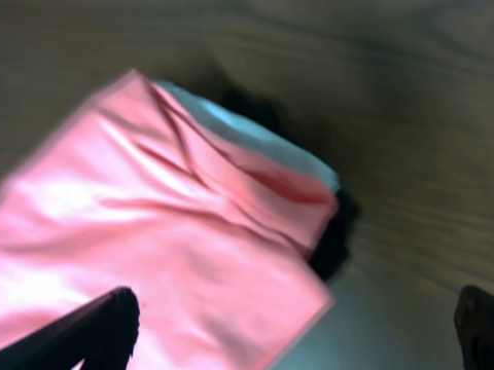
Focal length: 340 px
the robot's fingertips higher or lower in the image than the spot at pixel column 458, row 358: higher
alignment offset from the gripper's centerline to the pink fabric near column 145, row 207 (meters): left: 0.089 and down: 0.030
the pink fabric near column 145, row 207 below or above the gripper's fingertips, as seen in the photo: above
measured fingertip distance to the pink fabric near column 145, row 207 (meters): 0.143
